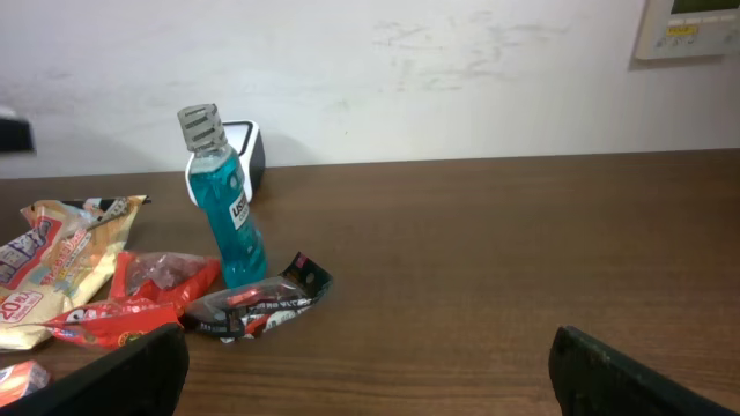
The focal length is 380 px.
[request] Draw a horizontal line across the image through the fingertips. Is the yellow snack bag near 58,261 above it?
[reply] yes
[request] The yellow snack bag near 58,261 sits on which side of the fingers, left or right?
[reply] left
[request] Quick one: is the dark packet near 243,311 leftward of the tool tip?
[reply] yes
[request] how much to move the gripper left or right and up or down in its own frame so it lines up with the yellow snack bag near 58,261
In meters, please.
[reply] left 0.307 meters, down 0.131 meters
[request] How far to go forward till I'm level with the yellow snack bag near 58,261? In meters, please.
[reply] 0.238 meters
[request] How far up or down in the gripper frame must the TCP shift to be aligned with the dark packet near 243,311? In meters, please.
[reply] down 0.136 meters
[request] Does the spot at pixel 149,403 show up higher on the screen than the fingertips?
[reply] no
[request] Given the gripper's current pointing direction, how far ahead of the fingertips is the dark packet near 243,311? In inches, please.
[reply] 6.8 inches
